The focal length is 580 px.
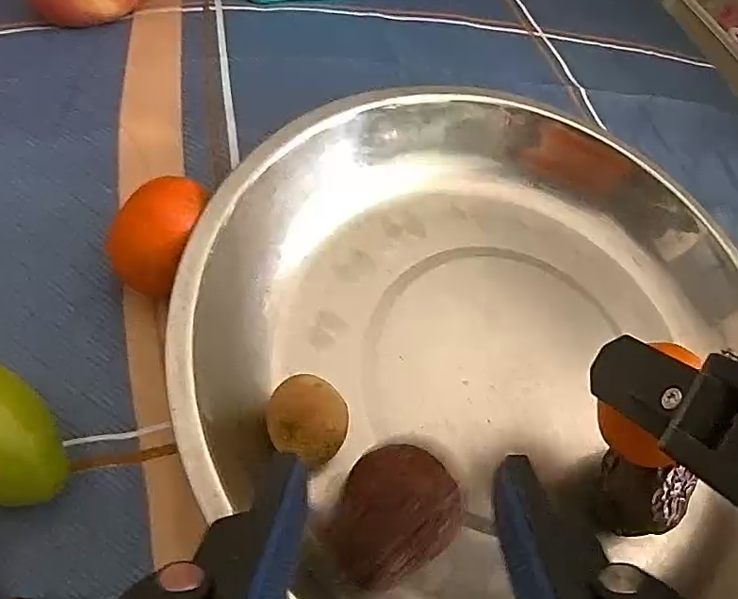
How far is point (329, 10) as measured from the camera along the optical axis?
28.7cm

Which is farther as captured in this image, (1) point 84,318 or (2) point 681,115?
(2) point 681,115

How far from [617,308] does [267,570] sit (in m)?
0.191

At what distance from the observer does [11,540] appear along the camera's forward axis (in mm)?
135

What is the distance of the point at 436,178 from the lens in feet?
0.755

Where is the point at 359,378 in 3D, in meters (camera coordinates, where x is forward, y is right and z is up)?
(0.185, -0.003, -0.025)

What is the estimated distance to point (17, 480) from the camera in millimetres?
127

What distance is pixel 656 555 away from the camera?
170mm

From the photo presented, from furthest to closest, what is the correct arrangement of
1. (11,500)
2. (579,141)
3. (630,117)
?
(630,117) → (579,141) → (11,500)

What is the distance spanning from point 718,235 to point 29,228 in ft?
0.906

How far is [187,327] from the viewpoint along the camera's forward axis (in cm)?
14.9

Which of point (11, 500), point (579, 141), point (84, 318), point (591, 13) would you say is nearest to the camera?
point (11, 500)

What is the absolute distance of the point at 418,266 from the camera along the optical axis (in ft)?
0.702

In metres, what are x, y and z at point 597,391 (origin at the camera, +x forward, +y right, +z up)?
(0.143, 0.060, -0.024)

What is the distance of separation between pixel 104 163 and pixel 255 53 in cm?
9.3

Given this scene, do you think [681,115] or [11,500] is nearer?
[11,500]

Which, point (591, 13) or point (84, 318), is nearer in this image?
point (84, 318)

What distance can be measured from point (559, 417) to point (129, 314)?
0.151m

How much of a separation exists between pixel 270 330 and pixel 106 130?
111 millimetres

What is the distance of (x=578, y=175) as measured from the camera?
0.236 meters

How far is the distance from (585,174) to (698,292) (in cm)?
7.2

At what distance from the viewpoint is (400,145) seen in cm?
21.9

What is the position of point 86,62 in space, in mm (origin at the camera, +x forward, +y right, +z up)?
(229, -131, 109)
